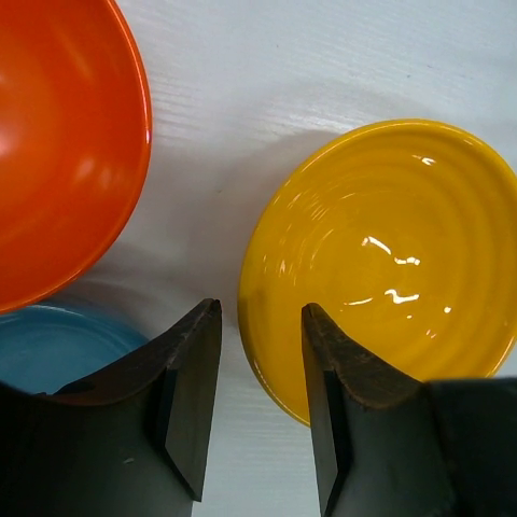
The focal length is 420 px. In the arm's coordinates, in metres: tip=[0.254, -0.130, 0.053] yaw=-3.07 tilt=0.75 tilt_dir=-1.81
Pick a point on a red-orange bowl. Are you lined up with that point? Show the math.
Red-orange bowl: pixel (42, 101)
Going straight down, the gripper lands at: (257, 304)
Error right in the image ≈ -0.070 m
Error up in the image ≈ 0.072 m
Image right, in the arm's axes = (cos(yaw), sin(yaw)) = (cos(-3.07), sin(-3.07)) = (-0.997, -0.072)
Image up, in the arm's axes = (-sin(yaw), cos(yaw)) = (0.072, -0.997)
Move = error right × image right + error up × image up = -0.070 × (-0.997, -0.072) + 0.072 × (0.072, -0.997) = (0.075, -0.067) m
Goal = tip + move = (0.254, -0.130) + (0.075, -0.067) = (0.329, -0.197) m
Length of the move = √(0.075² + (-0.067)²) = 0.101 m
Lined up (within 0.02 m)? 0.101 ≥ 0.02, so no
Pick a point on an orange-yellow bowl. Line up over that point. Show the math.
Orange-yellow bowl: pixel (401, 228)
Going straight down, the gripper lands at: (257, 304)
Error right in the image ≈ 0.070 m
Error up in the image ≈ 0.024 m
Image right, in the arm's axes = (cos(yaw), sin(yaw)) = (cos(-3.07), sin(-3.07)) = (-0.997, -0.072)
Image up, in the arm's axes = (-sin(yaw), cos(yaw)) = (0.072, -0.997)
Move = error right × image right + error up × image up = 0.070 × (-0.997, -0.072) + 0.024 × (0.072, -0.997) = (-0.068, -0.029) m
Goal = tip + move = (0.254, -0.130) + (-0.068, -0.029) = (0.186, -0.159) m
Length of the move = √((-0.068)² + (-0.029)²) = 0.074 m
Already lined up (within 0.02 m)? 0.074 ≥ 0.02, so no
